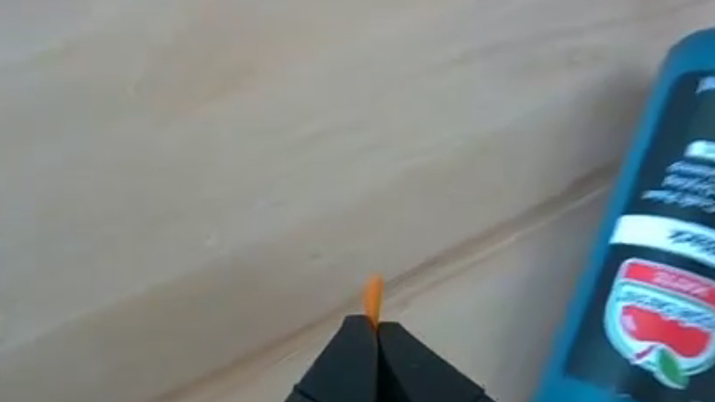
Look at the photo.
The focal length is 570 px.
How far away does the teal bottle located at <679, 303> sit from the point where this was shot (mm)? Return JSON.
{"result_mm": 156}
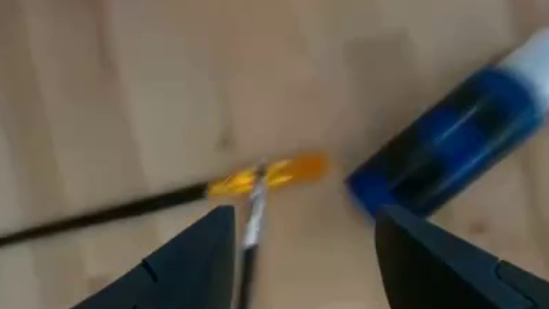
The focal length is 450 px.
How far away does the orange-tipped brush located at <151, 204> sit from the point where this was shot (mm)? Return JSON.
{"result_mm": 216}
